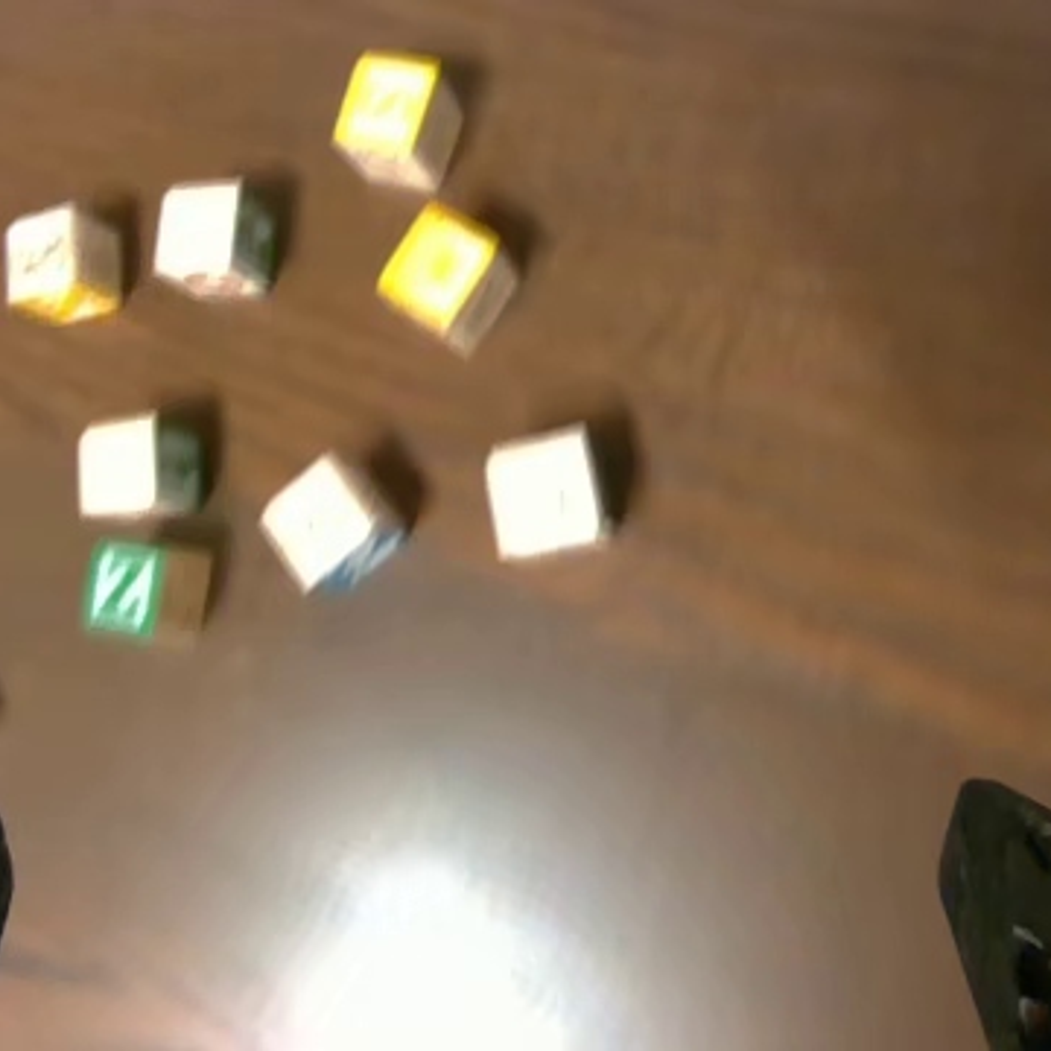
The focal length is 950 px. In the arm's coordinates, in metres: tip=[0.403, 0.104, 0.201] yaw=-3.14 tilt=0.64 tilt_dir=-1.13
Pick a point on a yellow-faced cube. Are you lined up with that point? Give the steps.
Yellow-faced cube: pixel (401, 115)
Spot straight below the gripper: (662, 729)
Error right in the picture ≈ -0.076 m
Error up in the picture ≈ 0.198 m
Picture right, in the arm's axes = (cos(yaw), sin(yaw)) = (cos(-3.14), sin(-3.14)) = (-1.000, -0.002)
Picture up, in the arm's axes = (-sin(yaw), cos(yaw)) = (0.002, -1.000)
Move = error right × picture right + error up × picture up = -0.076 × (-1.000, -0.002) + 0.198 × (0.002, -1.000) = (0.076, -0.198) m
Goal = tip + move = (0.403, 0.104) + (0.076, -0.198) = (0.479, -0.094) m
Distance to move = √(0.076² + (-0.198)²) = 0.212 m
Lined up (within 0.02 m)? 0.212 ≥ 0.02, so no
